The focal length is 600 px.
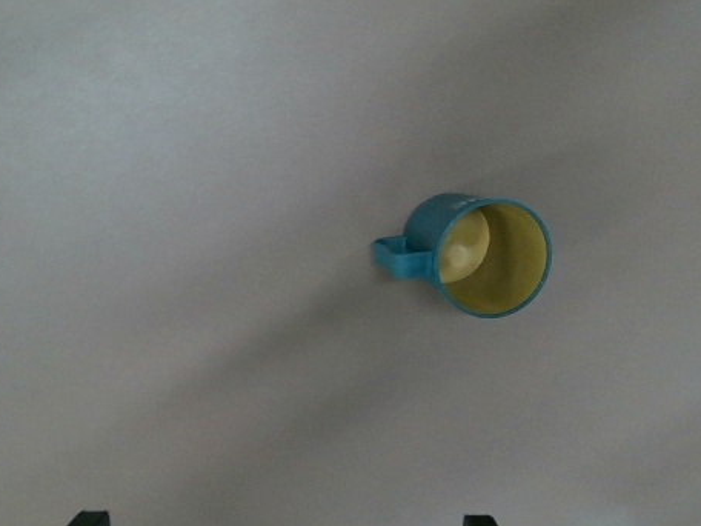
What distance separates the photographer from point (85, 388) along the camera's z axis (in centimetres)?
45.5

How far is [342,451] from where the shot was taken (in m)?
0.51

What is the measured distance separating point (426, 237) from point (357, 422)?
0.592 feet

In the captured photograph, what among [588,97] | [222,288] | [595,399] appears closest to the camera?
[222,288]

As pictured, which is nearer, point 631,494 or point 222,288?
point 222,288

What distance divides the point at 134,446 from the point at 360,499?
20.2 cm

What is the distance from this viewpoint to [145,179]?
0.44 m

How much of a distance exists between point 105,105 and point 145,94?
0.03m

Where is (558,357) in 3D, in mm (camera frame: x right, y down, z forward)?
(185, 85, 533)

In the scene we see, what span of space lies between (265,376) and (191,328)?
72 millimetres

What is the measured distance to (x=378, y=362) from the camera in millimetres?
500

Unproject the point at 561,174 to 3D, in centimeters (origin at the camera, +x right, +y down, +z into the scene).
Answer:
(17.3, -7.2, 50.1)

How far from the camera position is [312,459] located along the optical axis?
0.50 meters

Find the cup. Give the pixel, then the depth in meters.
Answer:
(485, 256), 0.478 meters

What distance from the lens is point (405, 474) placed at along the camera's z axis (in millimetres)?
525

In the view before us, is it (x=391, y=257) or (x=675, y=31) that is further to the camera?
(x=675, y=31)

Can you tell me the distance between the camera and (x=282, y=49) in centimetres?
43.9

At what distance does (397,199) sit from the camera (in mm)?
477
